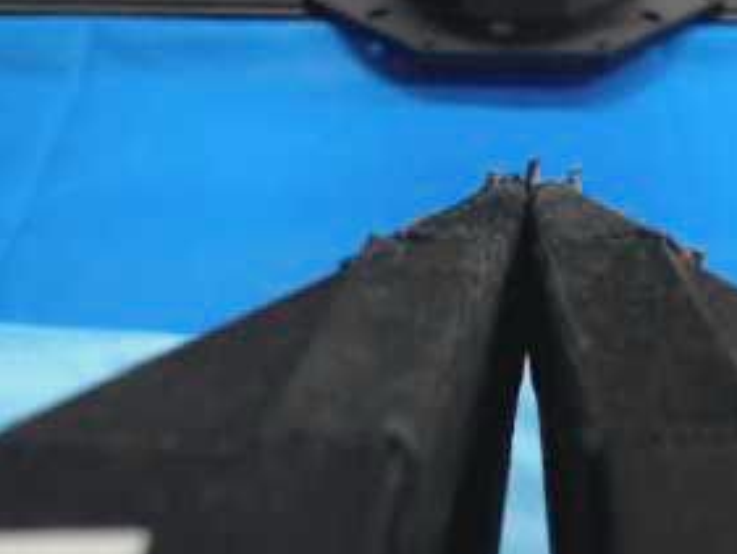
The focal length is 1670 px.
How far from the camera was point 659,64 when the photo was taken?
65.5 cm

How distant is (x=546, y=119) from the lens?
24.50 inches

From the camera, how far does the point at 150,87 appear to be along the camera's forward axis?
65.2 centimetres

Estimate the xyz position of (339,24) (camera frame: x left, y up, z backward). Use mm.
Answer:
(12, 104, -689)

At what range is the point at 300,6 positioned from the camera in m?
0.706

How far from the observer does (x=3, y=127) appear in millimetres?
631

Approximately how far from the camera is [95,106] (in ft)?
2.102

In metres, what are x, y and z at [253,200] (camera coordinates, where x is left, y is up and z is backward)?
(0.040, 0.026, -0.583)

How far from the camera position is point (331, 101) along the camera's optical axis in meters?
0.639

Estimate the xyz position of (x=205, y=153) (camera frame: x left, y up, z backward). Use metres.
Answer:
(0.059, 0.045, -0.610)

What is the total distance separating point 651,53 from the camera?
0.661m

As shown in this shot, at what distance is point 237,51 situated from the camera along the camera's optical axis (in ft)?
2.212
